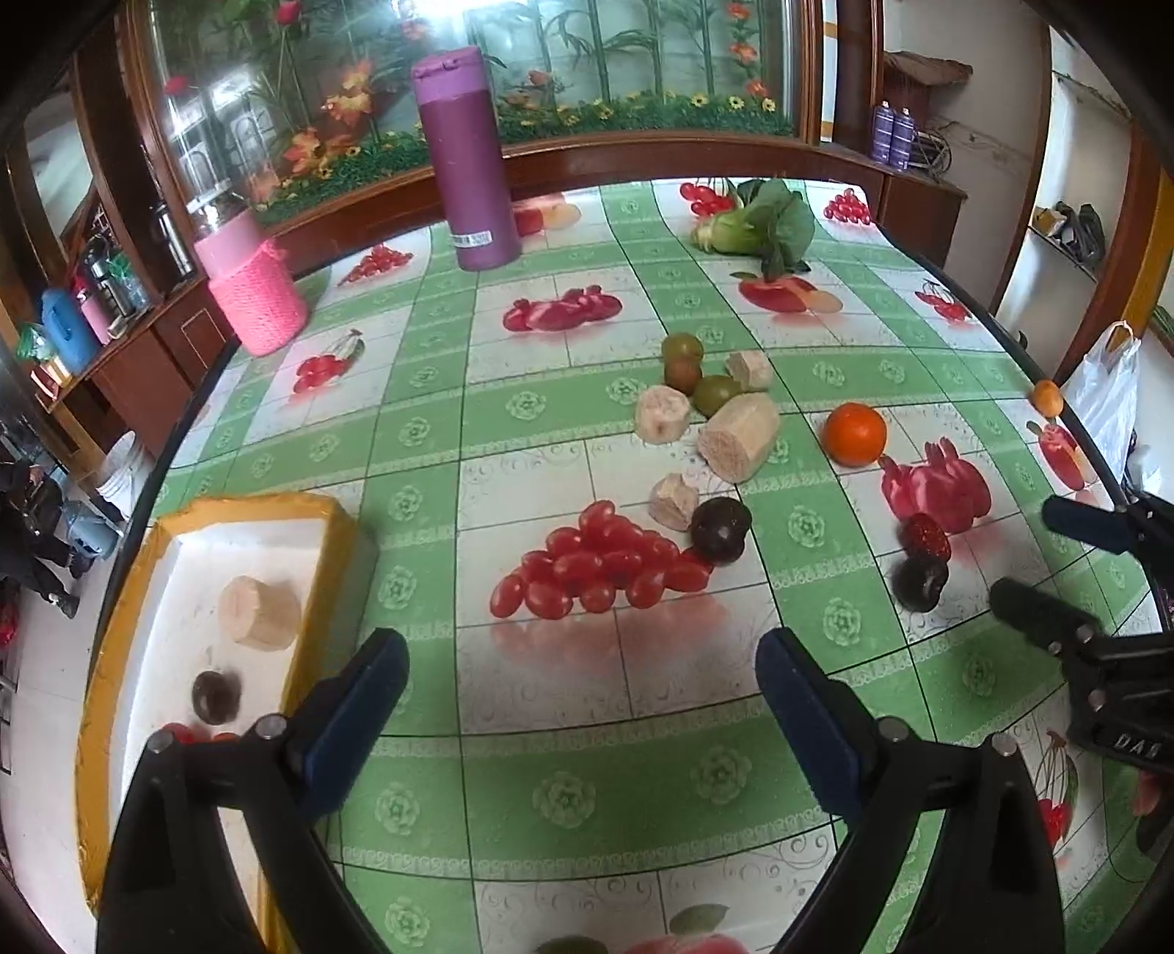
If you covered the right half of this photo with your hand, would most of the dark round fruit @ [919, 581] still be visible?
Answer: no
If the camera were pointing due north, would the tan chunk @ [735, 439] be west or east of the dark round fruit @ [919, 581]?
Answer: west
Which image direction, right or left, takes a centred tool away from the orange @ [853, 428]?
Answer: left
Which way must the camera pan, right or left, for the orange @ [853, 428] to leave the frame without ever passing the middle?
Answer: left
